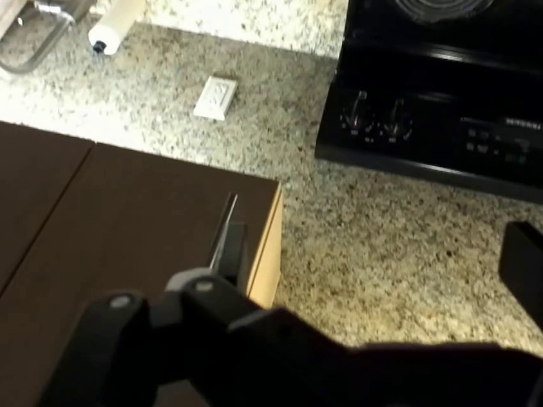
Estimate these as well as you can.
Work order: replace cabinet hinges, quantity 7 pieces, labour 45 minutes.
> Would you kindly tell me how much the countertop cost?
I'm sorry, but the photo doesn't show what the countertop cost.
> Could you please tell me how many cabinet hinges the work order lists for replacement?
7 pieces
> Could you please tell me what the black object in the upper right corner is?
A black stove
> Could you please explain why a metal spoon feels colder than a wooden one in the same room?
Metal conducts heat away from your hand faster than wood does, so it feels colder even at the same temperature.
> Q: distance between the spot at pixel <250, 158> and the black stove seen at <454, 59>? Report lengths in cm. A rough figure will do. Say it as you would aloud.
forty-nine centimetres
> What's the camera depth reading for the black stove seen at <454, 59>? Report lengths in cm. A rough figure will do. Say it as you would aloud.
one hundred one centimetres
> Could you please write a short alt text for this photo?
A tilted view of a kitchen with a speckled countertop, dark brown cabinets and a black appliance, with dark gripper parts in the foreground.
